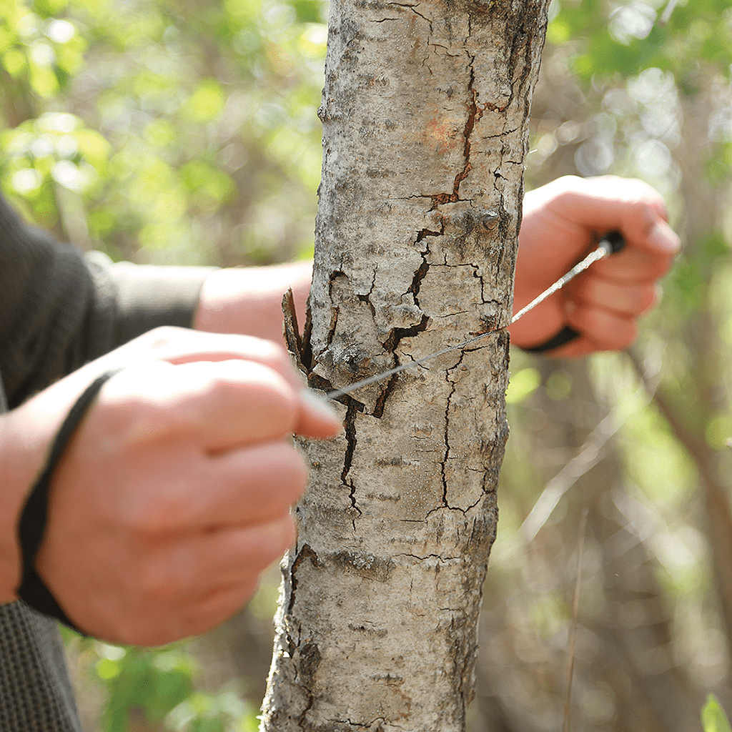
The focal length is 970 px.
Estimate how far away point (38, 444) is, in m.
0.313
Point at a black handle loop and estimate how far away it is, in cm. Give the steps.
Position in the image: (38, 511)
Opposite edges: (28, 603), (104, 372)
Size in pixels = √((104 - 28)² + (603 - 372)²) = 243 px
Actual size ≈ 7.8 cm
Distance = focal length · actual size / size in pixels = 970 · 7.8 / 243 = 31.1 cm
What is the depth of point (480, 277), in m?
0.415
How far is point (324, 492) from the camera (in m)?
0.427
